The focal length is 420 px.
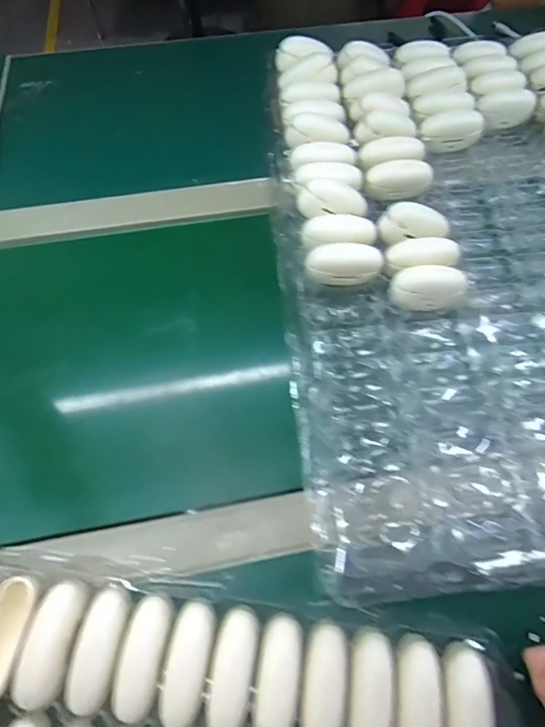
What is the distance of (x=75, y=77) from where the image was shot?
566 mm

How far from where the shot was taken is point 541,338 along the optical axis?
1.231 feet

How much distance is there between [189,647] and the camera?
311mm

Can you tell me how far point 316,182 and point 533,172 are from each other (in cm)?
27.1

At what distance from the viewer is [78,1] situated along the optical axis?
1.697 m

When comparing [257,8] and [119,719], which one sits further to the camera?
[257,8]

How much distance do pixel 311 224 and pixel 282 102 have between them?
0.612 ft

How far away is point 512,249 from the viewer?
0.422 m

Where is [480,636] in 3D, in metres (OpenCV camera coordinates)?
(0.154, 0.197, 0.324)

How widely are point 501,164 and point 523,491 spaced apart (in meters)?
0.366

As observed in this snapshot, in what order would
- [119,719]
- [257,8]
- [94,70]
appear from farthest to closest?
[257,8] > [94,70] > [119,719]

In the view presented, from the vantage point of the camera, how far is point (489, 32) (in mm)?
582

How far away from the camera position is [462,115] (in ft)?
1.377

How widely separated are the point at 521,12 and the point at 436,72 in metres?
0.270

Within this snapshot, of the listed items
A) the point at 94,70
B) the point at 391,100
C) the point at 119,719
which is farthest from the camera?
the point at 94,70

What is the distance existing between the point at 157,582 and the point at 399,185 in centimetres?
41.4

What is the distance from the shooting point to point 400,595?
0.313 meters

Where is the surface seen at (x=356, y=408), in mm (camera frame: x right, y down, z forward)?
(76, 37, 373)

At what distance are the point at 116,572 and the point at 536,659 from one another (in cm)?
29.8

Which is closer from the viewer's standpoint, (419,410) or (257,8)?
(419,410)

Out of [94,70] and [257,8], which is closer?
[94,70]

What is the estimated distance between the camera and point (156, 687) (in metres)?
0.304

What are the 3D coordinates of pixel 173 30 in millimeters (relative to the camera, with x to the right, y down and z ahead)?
(-467, -1586, 1858)
